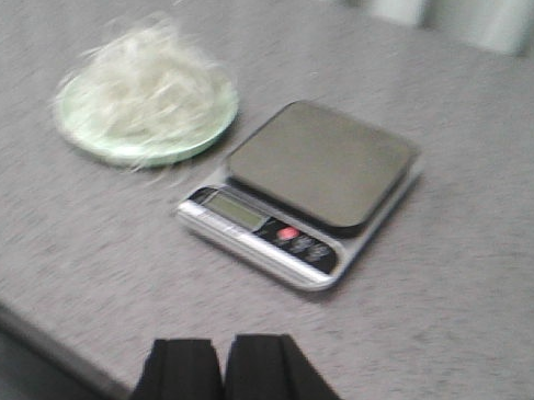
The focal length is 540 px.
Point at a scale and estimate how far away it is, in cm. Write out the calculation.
Pixel: (303, 194)
Edges: (244, 142), (369, 239)
Apparent size = sqrt((369 - 244)^2 + (239 - 142)^2) = 158 px
Physical size ≈ 14.2 cm
Distance = focal length * physical size / apparent size = 540 * 14.2 / 158 = 48.5 cm
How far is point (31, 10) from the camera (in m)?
0.748
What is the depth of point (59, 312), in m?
0.402
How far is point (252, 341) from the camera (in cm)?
10.9
